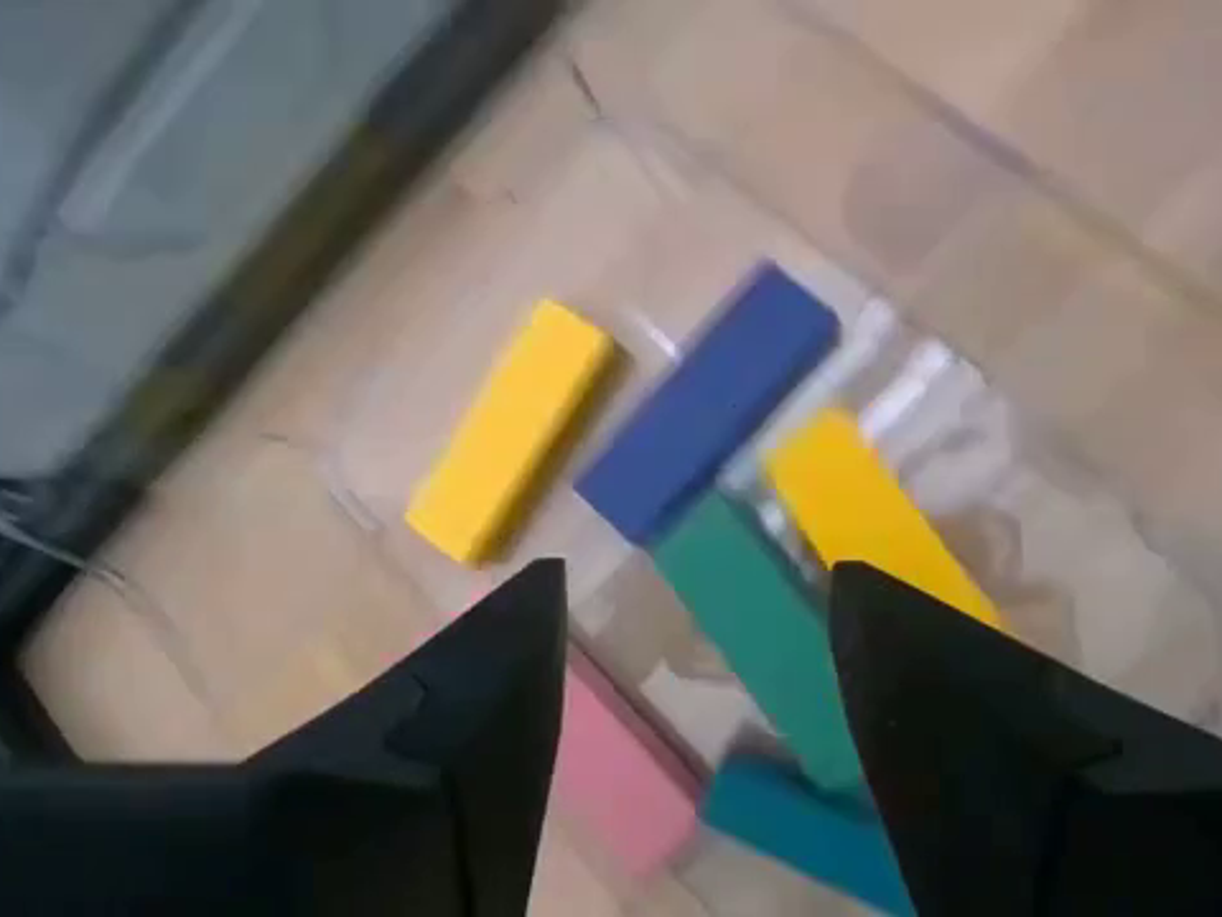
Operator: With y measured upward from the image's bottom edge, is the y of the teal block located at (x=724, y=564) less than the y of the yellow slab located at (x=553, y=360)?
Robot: yes
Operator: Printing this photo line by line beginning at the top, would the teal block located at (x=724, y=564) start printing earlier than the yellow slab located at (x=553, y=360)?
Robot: no
